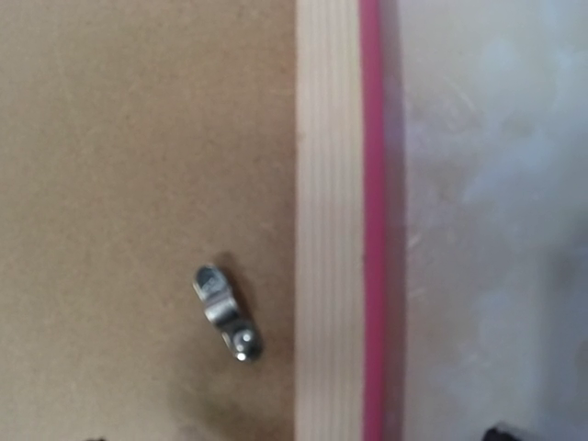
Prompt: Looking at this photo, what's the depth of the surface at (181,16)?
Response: ~11.3 cm

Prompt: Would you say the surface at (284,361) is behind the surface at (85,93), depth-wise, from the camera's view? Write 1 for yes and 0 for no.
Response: 0

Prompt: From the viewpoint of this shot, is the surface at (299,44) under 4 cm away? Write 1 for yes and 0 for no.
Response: 0

